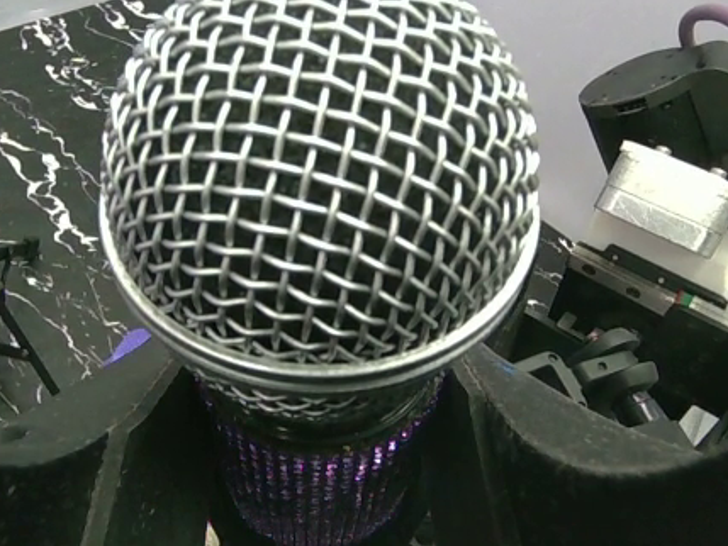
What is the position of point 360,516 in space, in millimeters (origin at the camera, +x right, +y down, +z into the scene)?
(-1, 40, 112)

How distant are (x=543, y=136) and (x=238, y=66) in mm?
677

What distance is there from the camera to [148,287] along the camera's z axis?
75 mm

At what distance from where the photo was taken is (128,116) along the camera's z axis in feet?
0.239

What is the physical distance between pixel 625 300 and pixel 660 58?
0.410 feet

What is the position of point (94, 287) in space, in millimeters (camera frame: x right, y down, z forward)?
(-206, 11, 499)

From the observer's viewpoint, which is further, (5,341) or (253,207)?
(5,341)

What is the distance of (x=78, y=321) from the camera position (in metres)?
0.477

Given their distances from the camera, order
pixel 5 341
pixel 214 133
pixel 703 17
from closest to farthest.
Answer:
pixel 214 133 → pixel 703 17 → pixel 5 341

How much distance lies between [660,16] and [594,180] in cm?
17.5

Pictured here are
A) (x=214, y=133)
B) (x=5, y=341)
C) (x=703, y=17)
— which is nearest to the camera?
(x=214, y=133)

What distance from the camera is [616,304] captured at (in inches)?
11.40

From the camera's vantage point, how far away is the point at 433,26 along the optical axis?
2.77 inches

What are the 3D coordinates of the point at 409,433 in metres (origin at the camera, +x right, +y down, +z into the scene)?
(0.005, 0.018, 0.078)

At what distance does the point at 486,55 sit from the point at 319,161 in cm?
2.3

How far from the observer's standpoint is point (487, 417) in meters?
0.084

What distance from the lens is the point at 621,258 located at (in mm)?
279

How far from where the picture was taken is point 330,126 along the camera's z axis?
6.6 cm

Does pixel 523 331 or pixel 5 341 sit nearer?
pixel 523 331

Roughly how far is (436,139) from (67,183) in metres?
0.553

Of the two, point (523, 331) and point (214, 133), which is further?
point (523, 331)

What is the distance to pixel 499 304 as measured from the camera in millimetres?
80
